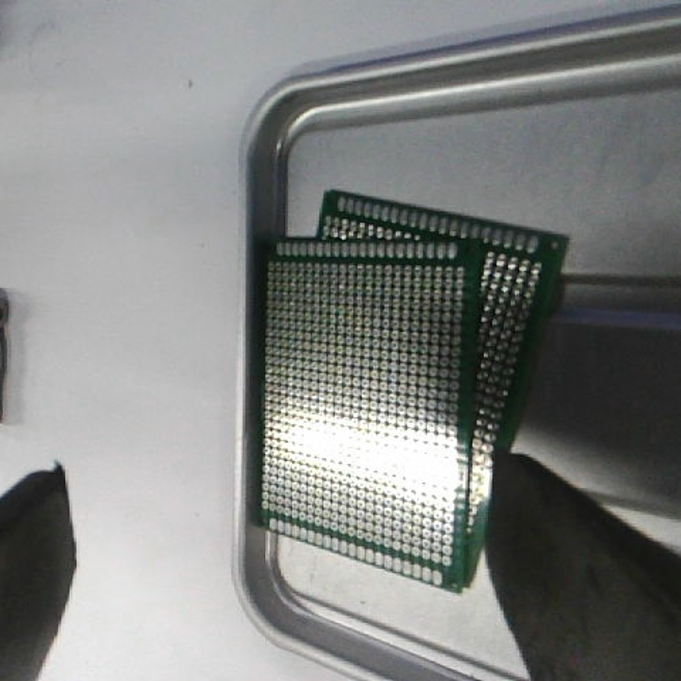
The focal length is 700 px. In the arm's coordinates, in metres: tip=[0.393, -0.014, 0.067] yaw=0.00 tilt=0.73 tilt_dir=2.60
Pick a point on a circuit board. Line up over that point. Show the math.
Circuit board: pixel (378, 405)
Going straight down, the gripper lands at: (436, 457)
Error right in the picture ≈ -0.015 m
Error up in the picture ≈ 0.012 m
Picture right, in the arm's axes = (cos(yaw), sin(yaw)) = (cos(0.00), sin(0.00)) = (1.000, 0.000)
Picture up, in the arm's axes = (-sin(yaw), cos(yaw)) = (0.000, 1.000)
Move = error right · picture right + error up · picture up = -0.015 · (1.000, 0.000) + 0.012 · (0.000, 1.000) = (-0.015, 0.012) m
New position = tip + move = (0.393, -0.014) + (-0.015, 0.012) = (0.378, -0.002) m
Distance to move = √((-0.015)² + 0.012²) = 0.019 m
Lined up already (within 0.02 m)? 0.019 < 0.02, so yes
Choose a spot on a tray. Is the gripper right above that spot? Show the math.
Tray: pixel (412, 77)
Going straight down, the gripper lands at: (436, 457)
Error right in the picture ≈ -0.002 m
Error up in the picture ≈ 0.087 m
Picture right, in the arm's axes = (cos(yaw), sin(yaw)) = (cos(0.00), sin(0.00)) = (1.000, 0.000)
Picture up, in the arm's axes = (-sin(yaw), cos(yaw)) = (0.000, 1.000)
Move = error right · picture right + error up · picture up = -0.002 · (1.000, 0.000) + 0.087 · (0.000, 1.000) = (-0.002, 0.087) m
New position = tip + move = (0.393, -0.014) + (-0.002, 0.087) = (0.391, 0.073) m
Distance to move = √((-0.002)² + 0.087²) = 0.087 m
Lined up (within 0.02 m)? 0.087 ≥ 0.02, so no
